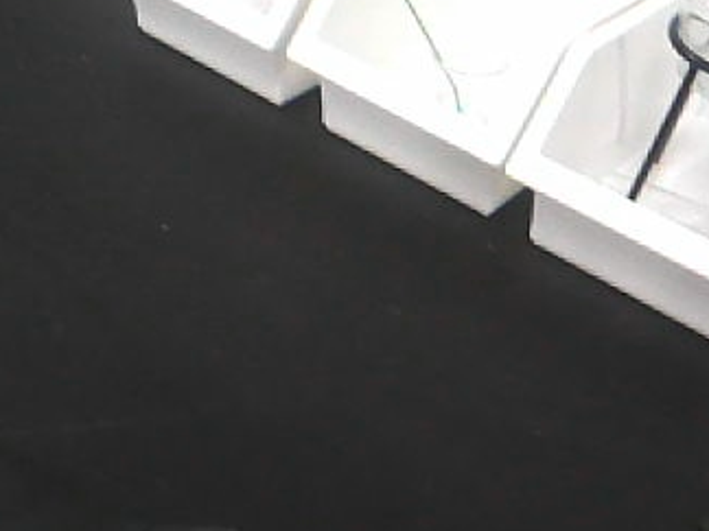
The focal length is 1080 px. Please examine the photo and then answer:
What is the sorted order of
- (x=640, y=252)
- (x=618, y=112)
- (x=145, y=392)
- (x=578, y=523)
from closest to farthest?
1. (x=578, y=523)
2. (x=145, y=392)
3. (x=640, y=252)
4. (x=618, y=112)

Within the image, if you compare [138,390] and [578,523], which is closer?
[578,523]

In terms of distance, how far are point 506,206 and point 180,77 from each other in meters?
0.23

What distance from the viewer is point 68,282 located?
0.57 metres

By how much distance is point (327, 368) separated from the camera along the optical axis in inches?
20.92

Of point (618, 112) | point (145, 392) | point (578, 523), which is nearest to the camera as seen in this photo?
point (578, 523)

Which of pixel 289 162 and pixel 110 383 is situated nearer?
pixel 110 383

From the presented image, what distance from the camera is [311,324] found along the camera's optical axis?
0.56 m

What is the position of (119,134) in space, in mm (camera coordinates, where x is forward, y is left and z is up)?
(665, 138, 77)

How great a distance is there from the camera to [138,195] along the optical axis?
62.4cm

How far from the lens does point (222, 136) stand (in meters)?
0.67

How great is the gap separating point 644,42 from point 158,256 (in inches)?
11.62

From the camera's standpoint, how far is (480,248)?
0.61 m

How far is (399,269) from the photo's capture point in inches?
23.28

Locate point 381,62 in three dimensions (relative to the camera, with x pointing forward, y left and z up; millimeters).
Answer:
(683, -18, 127)

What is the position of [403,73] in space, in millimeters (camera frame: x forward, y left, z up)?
(699, -32, 123)

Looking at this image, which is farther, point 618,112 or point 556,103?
point 618,112

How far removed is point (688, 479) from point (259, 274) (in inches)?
9.62

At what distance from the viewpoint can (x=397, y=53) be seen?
0.69 m

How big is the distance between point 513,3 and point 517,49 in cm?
3.2

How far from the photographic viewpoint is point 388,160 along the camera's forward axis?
0.67 m

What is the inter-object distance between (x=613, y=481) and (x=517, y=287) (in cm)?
13.7

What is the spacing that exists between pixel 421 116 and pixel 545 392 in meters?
0.17
